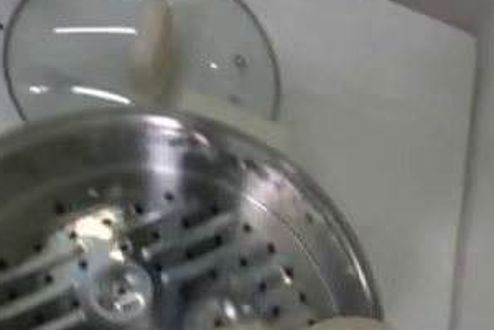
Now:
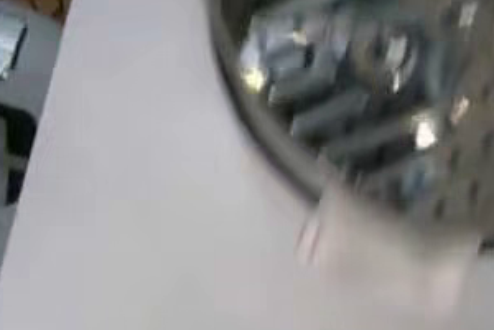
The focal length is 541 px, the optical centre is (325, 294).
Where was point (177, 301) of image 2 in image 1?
out of view
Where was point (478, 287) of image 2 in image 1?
out of view
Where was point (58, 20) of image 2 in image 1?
out of view
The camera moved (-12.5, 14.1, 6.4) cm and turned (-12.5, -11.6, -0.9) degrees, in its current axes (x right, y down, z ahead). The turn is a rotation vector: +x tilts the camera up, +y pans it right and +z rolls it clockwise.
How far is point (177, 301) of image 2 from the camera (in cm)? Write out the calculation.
Match in image 1: out of view, so can't triangulate
Depth by eye ≈ 45.7 cm
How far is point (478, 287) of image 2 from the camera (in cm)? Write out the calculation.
Match in image 1: out of view, so can't triangulate
Depth by eye ≈ 47.8 cm
